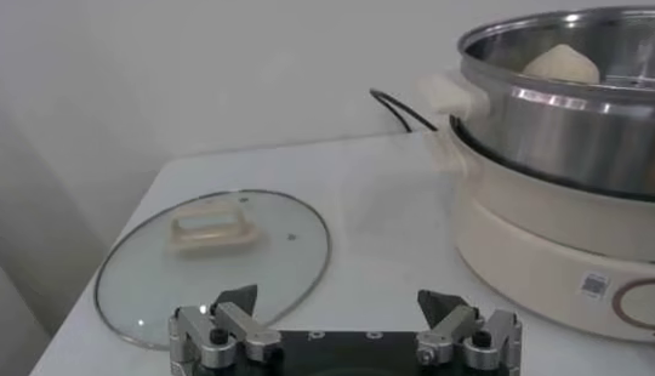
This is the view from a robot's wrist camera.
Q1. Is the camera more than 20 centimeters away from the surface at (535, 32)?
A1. yes

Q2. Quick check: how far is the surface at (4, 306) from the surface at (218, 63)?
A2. 59.4 centimeters

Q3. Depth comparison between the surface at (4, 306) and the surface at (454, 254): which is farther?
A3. the surface at (4, 306)

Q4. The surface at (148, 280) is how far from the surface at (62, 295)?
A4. 63.3 centimeters

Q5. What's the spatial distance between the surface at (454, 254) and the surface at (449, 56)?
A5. 37.4 centimeters

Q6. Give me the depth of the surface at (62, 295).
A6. 91.1 centimeters

